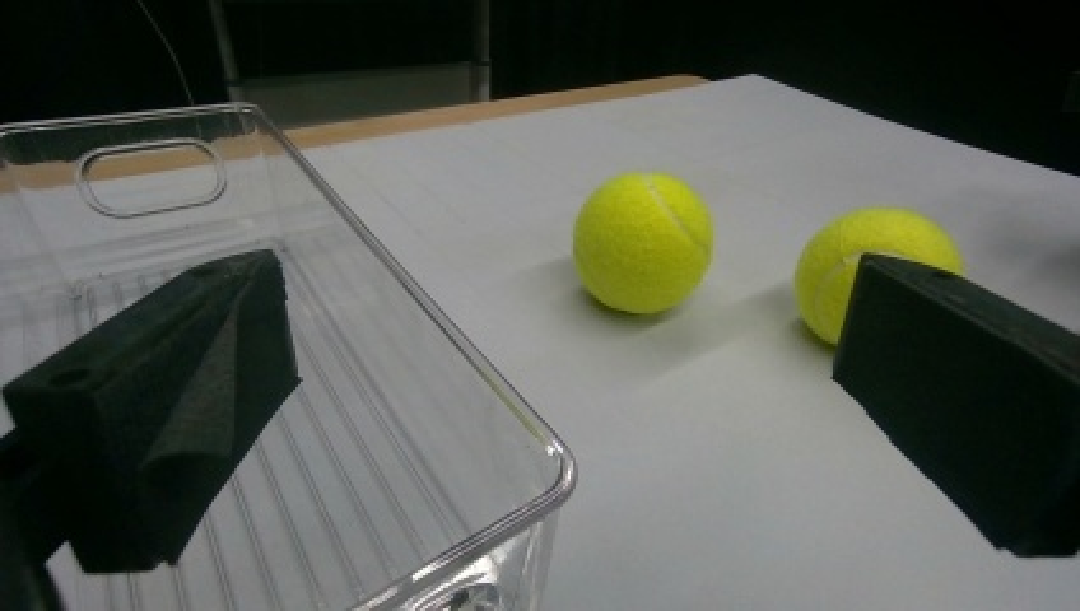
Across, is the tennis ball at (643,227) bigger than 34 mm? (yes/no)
yes
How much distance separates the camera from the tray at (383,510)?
178 mm
